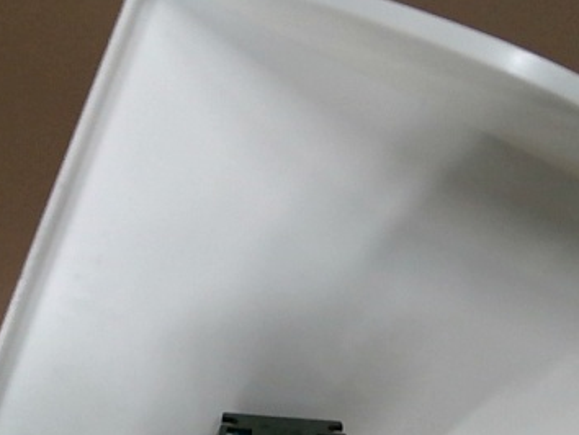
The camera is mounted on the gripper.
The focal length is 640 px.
(1) Please tell me the depth of point <507, 183> as seen from the camera. I need it in cm. Format: JSON
Solution: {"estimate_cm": 17.0}
(2) From the camera's viewpoint, is point <504, 56> closer in than point <363, 360>? Format: JSON
Solution: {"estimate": true}
(3) Say the depth of point <403, 40>. I need it in cm. Format: JSON
Solution: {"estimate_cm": 12.0}
